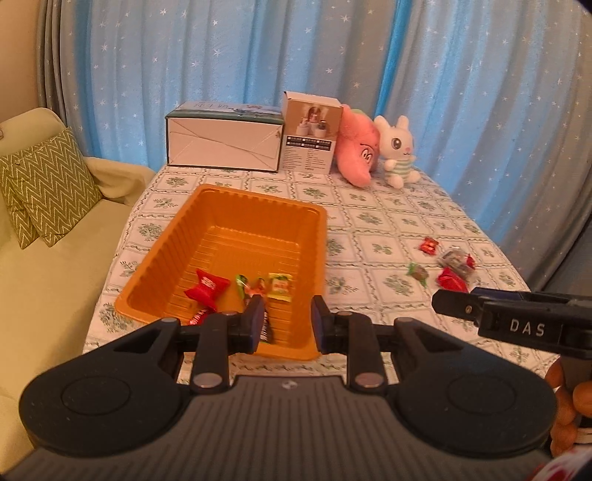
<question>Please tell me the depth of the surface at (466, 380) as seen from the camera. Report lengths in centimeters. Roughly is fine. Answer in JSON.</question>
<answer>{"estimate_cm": 5}</answer>
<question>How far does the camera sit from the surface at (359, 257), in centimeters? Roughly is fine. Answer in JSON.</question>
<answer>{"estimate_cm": 45}</answer>
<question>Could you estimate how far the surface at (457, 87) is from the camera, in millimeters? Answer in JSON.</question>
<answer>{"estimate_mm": 730}</answer>
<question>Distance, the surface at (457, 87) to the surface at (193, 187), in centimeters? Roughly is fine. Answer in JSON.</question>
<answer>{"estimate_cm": 91}</answer>
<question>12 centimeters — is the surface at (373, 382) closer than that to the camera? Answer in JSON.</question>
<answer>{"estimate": true}</answer>
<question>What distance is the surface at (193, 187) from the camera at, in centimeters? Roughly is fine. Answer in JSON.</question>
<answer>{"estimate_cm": 55}</answer>
